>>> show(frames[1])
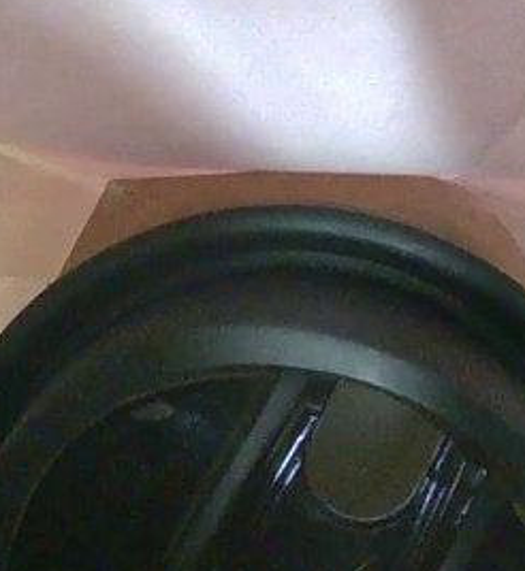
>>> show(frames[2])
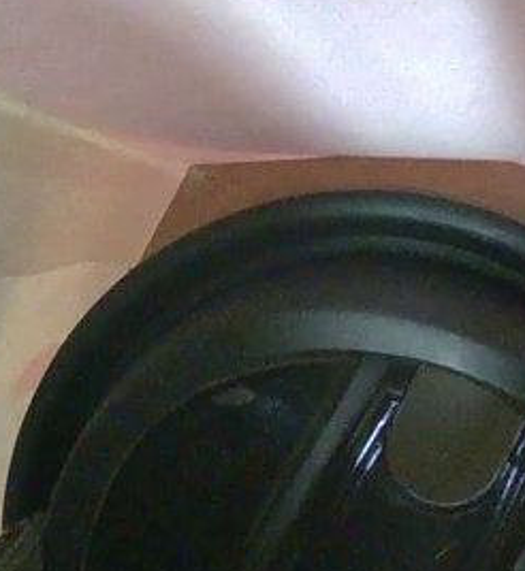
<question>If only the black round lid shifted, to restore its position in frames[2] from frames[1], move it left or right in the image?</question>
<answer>right</answer>
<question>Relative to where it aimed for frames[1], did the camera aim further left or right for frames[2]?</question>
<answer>left</answer>
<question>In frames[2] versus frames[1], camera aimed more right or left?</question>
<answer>left</answer>
